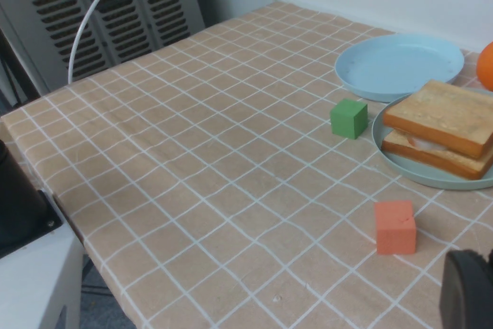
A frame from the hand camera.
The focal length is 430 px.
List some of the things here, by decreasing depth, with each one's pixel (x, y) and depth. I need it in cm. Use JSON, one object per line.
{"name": "light blue plate", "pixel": [387, 69], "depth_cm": 66.4}
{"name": "green block", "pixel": [349, 118], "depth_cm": 52.5}
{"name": "red block", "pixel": [396, 228], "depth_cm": 37.8}

